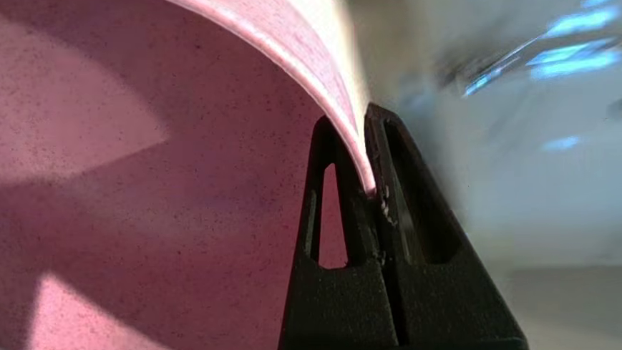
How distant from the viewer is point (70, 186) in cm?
17.5

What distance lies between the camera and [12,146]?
0.159 m

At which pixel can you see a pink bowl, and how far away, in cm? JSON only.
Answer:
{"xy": [88, 175], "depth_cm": 17.8}

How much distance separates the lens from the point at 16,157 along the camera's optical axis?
0.162m

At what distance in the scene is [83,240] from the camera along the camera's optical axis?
0.178m

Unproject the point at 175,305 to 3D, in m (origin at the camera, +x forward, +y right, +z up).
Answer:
(0.178, -0.050, -0.049)

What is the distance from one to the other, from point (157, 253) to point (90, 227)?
0.086 ft

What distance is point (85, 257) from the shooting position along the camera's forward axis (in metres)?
0.177

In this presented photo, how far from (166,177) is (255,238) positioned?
0.140 feet

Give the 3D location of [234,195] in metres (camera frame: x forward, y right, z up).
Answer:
(0.188, -0.030, -0.008)

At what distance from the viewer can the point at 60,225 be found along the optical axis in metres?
0.174

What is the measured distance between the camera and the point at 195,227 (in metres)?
0.190

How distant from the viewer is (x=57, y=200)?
174 millimetres

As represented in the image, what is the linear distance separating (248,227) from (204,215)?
0.019 meters

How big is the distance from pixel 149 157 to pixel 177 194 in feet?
0.060
